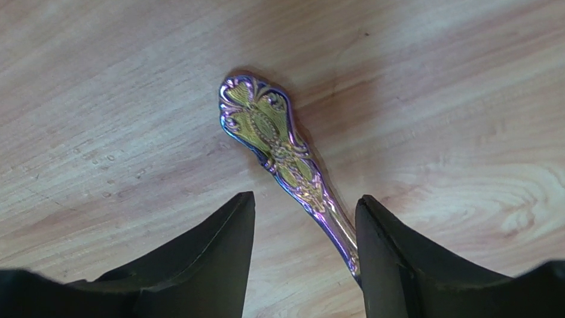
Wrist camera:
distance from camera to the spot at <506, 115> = 0.14m
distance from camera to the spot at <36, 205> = 0.17m
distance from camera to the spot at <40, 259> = 0.19m
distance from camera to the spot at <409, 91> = 0.13m
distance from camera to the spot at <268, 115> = 0.14m
